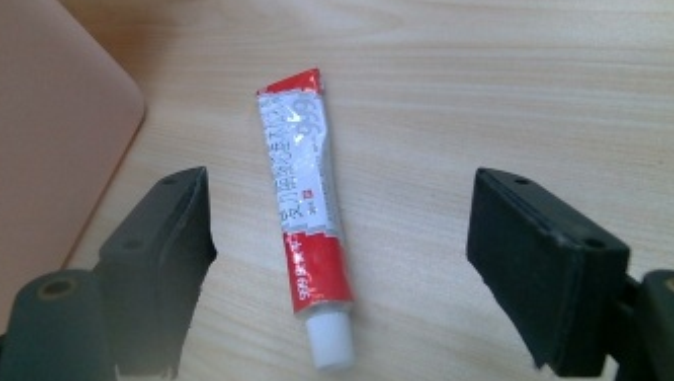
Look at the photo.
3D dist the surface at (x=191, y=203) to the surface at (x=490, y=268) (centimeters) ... 6.4
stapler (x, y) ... Can't see any stapler.
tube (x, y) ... (x=306, y=221)
